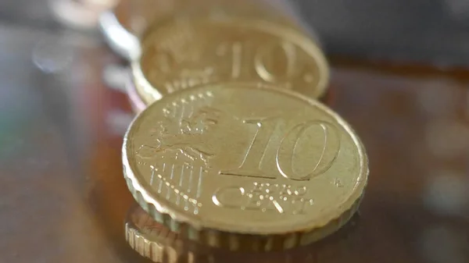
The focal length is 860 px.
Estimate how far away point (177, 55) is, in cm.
8.5
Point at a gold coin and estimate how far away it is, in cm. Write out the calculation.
Pixel: (245, 167)
Edges: (123, 153), (364, 179)
Size in pixels = √((364 - 123)² + (179 - 153)²) = 242 px
Physical size ≈ 1.9 cm
Distance = focal length · physical size / size in pixels = 860 · 1.9 / 242 = 6.8 cm
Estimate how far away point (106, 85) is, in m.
0.088
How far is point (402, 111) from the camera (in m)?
0.090
